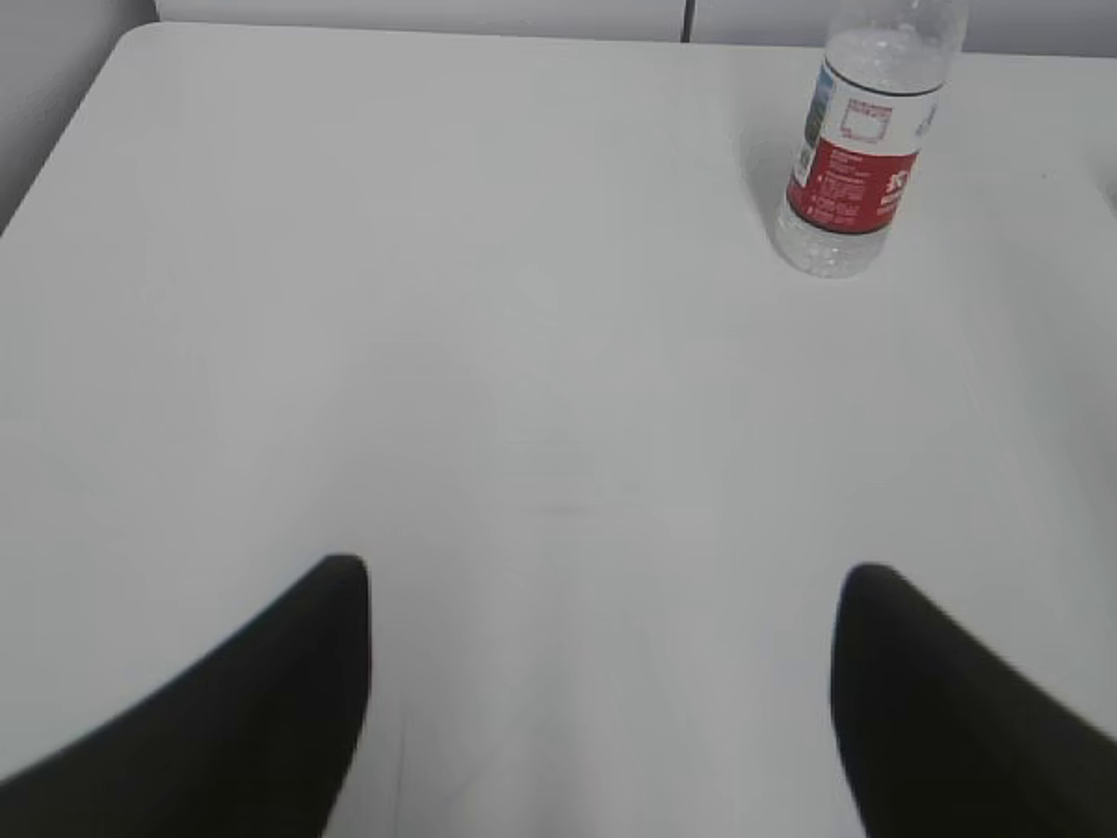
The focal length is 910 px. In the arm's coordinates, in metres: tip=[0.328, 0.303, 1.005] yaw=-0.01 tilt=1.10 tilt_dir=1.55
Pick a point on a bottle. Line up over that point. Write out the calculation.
Bottle: at (859, 132)
Spot straight below the gripper: below the image
Error right in the image ≈ 0.127 m
Error up in the image ≈ 0.327 m
Image right, in the arm's axes = (cos(yaw), sin(yaw)) = (cos(-0.01), sin(-0.01)) = (1.000, -0.010)
Image up, in the arm's axes = (-sin(yaw), cos(yaw)) = (0.010, 1.000)
Move = error right * image right + error up * image up = 0.127 * (1.000, -0.010) + 0.327 * (0.010, 1.000) = (0.130, 0.326) m
Target = tip + move = (0.328, 0.303) + (0.130, 0.326) = (0.458, 0.629) m
Distance to move = sqrt(0.130^2 + 0.326^2) = 0.351 m
Lined up before the move (within 0.02 m)? 0.351 >= 0.02, so no
